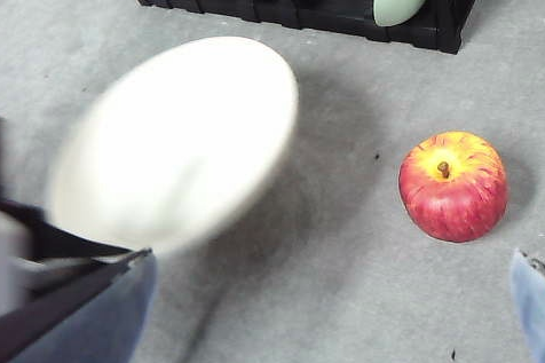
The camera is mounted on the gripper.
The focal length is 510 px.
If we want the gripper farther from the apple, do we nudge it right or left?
Left

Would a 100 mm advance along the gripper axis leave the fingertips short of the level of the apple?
Yes

